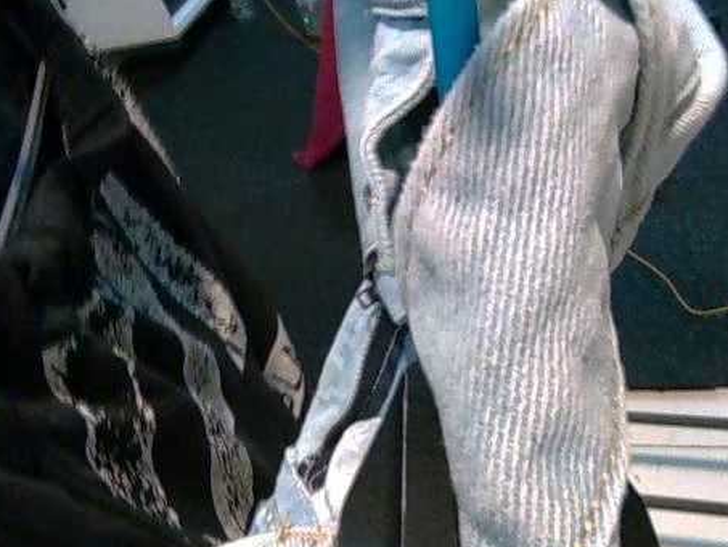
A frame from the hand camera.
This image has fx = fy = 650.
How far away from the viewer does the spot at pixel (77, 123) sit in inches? 14.4 inches
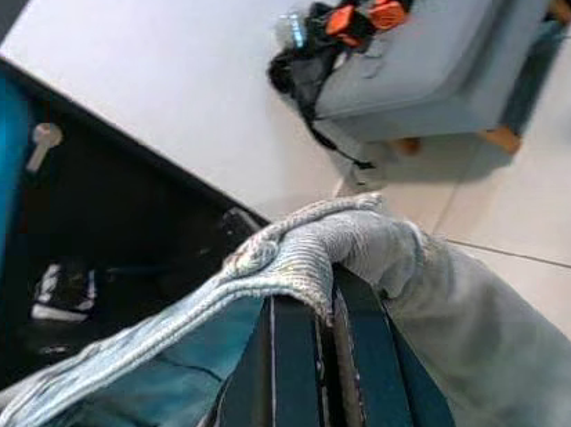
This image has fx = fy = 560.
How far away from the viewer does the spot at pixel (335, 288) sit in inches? 3.7 inches
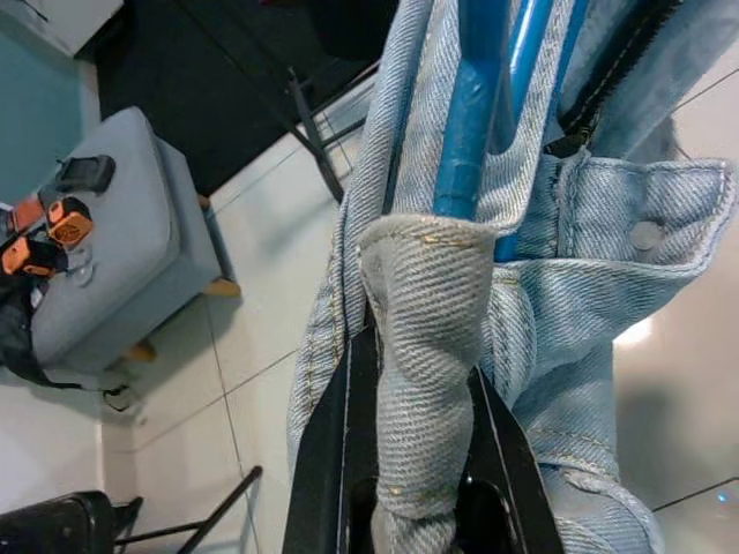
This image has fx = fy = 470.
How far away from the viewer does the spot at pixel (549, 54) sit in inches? 4.3 inches
